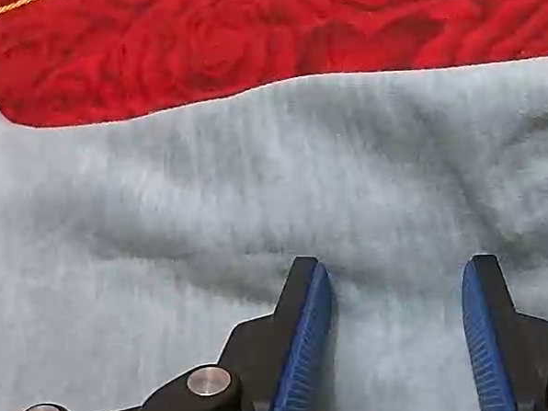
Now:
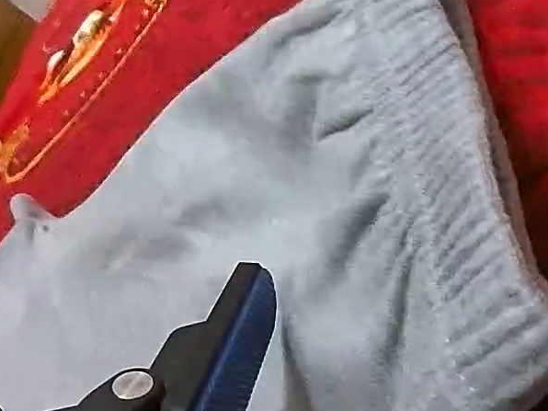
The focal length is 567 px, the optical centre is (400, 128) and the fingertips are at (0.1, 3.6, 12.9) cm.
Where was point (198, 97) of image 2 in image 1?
[356, 114]
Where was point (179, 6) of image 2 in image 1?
out of view
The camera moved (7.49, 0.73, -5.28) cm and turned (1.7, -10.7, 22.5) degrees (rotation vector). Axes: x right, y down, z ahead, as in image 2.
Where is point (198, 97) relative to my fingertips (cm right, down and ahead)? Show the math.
Match in image 1: (356, 114)
Lens distortion: small
Without the rotation = (356, 114) rotated by (-1.7, 10.7, -22.5) degrees = (461, 128)
Shift in x = 461 - 198 = 263 px
Pixels from centre = 461 - 400 = 61 px
Depth = (focal length * move right - pixels from centre * move ahead) / shift = (567 * 7.49 - 61 * (-5.28)) / 263 = (4246.83 - (-322.08)) / 263 = 4568.91 / 263 = 17.4 cm
Right of the camera ~ -6.5 cm
Down from the camera ~ -1.0 cm
From the fingertips = (right, down, depth) - fingertips = (-6.5, -1.0, 17.4) - (0.1, 3.6, 12.9) = (-6.6, -4.6, 4.5) cm
Between the fingers? no
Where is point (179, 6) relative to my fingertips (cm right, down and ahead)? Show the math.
Match in image 1: out of view, so can't triangulate
Depth by eye ~ 31.6 cm
Right of the camera ~ -13.2 cm
Down from the camera ~ -7.3 cm
From the fingertips = (right, down, depth) - fingertips = (-13.2, -7.3, 31.6) - (0.1, 3.6, 12.9) = (-13.3, -10.9, 18.7) cm
Between the fingers? no
